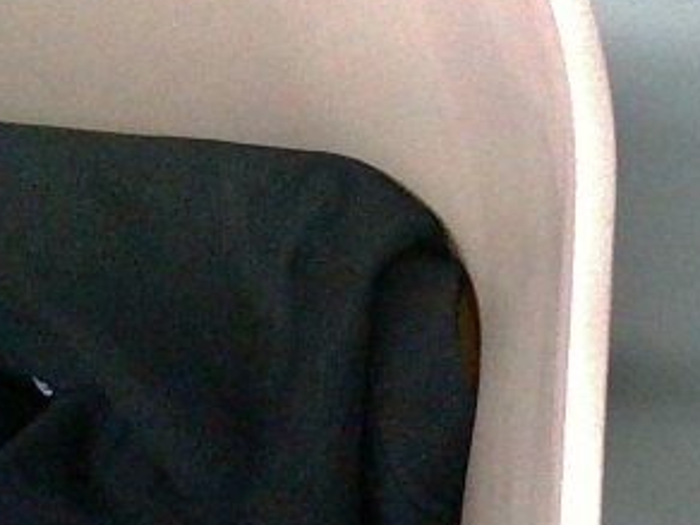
Question: How far into the scene is pixel [27, 125], counting from the camera?
Answer: The z-distance from the camera to pixel [27, 125] is 21.5 centimetres.

Question: What depth does the camera see pixel [590, 245] at?
Answer: The distance from the camera to pixel [590, 245] is 7.4 centimetres.

Question: Judging from the image, how far is pixel [10, 269] from pixel [238, 355]?
Answer: The segment joining pixel [10, 269] and pixel [238, 355] has a length of 5.7 centimetres.

